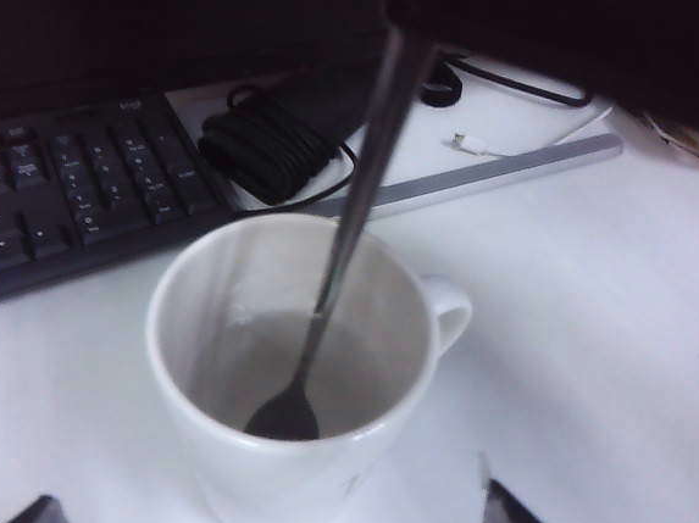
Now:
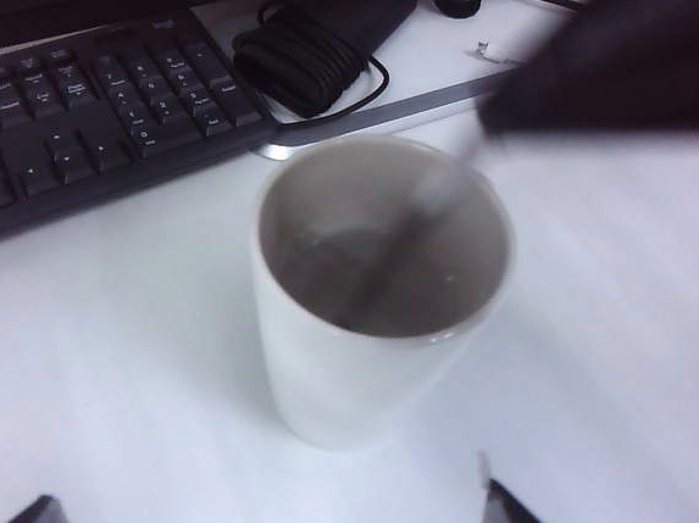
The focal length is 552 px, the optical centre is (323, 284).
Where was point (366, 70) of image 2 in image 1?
[338, 157]
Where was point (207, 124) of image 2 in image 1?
[158, 212]
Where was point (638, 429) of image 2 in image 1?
out of view
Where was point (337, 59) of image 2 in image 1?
[302, 146]
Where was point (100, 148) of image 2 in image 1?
[40, 233]
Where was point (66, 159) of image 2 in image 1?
[1, 244]
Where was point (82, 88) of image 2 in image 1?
[33, 168]
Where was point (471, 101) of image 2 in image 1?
[444, 193]
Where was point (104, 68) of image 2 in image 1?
[60, 149]
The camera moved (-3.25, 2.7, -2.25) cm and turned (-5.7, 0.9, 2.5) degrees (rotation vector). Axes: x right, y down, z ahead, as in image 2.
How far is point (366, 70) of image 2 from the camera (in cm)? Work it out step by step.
Same point in image 1: (338, 157)
Lens distortion: small
Corrected for the turn = (338, 157) rotated by (5.7, -0.9, -2.5) degrees = (323, 97)
Parallax in x = 323 - 366 = -43 px
Pixels from centre = 323 - 323 = 0 px
Depth = (focal length × move right - pixels from centre × move ahead) / parallax = (552 × (-3.25) - 0 × (-2.25)) / (-43) = (-1794 - 0) / (-43) = -1794 / (-43) = 41.7 cm
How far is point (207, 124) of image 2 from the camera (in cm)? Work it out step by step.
Same point in image 1: (158, 212)
Lens distortion: small
Corrected for the turn = (158, 212) rotated by (5.7, -0.9, -2.5) degrees = (141, 162)
Parallax in x = 141 - 207 = -66 px
Pixels from centre = 141 - 323 = -182 px
Depth = (focal length × move right - pixels from centre × move ahead) / parallax = (552 × (-3.25) - (-182) × (-2.25)) / (-66) = (-1794 - 409.5) / (-66) = -2203.5 / (-66) = 33.4 cm
